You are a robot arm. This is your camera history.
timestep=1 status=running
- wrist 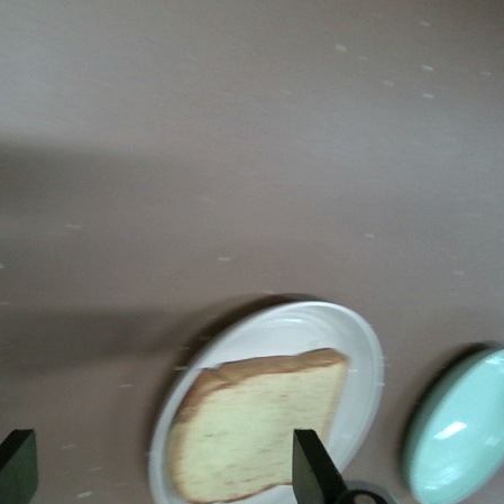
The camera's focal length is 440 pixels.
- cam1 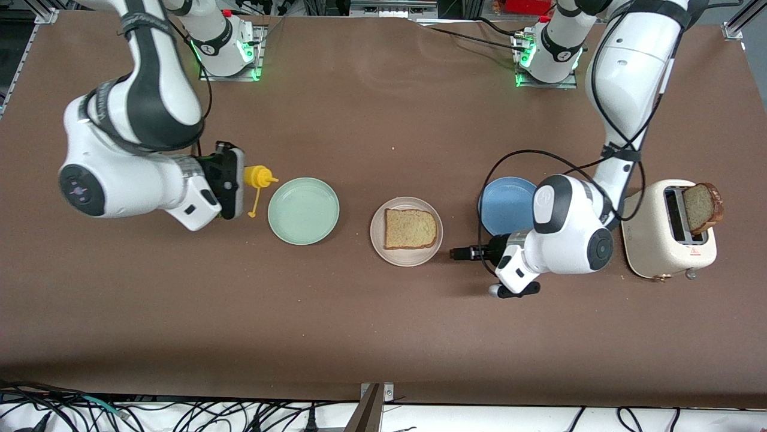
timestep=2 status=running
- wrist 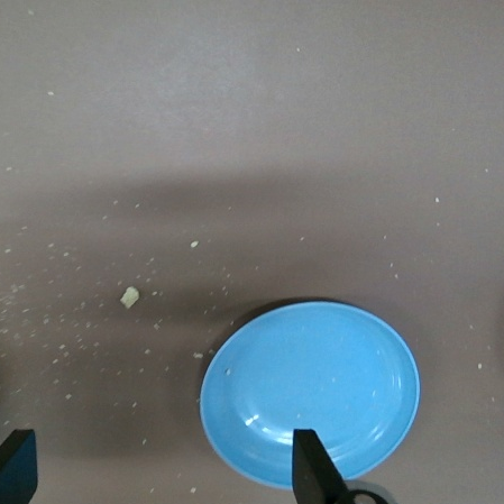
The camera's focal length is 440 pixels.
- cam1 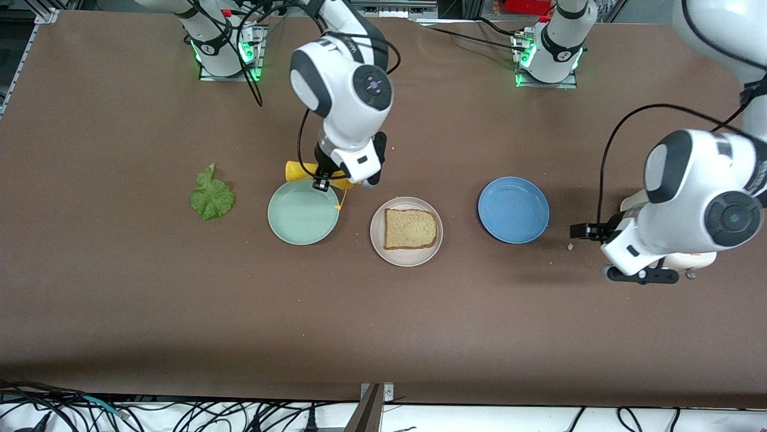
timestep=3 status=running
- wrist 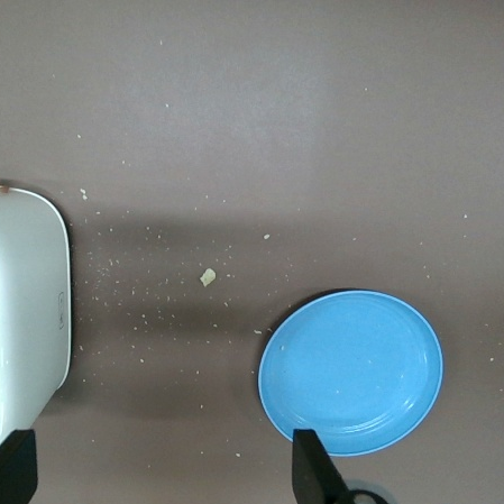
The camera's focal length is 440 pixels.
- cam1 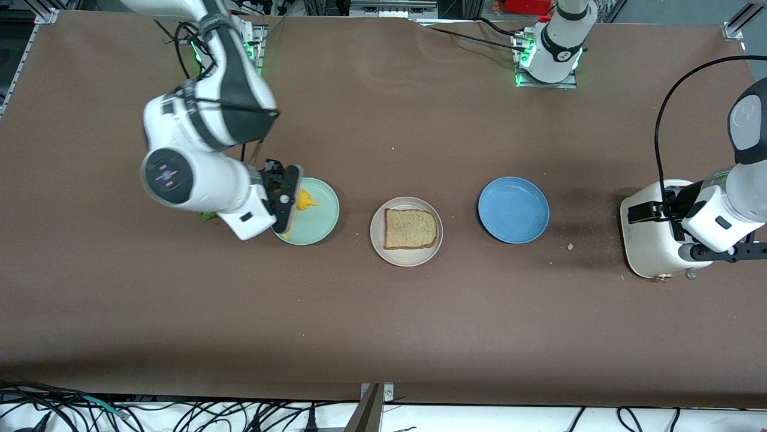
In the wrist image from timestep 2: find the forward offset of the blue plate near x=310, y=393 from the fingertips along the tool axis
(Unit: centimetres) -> 24.3
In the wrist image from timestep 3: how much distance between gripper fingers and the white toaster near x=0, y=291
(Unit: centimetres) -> 20.7
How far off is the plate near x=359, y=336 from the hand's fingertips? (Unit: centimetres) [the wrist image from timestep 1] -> 22.3
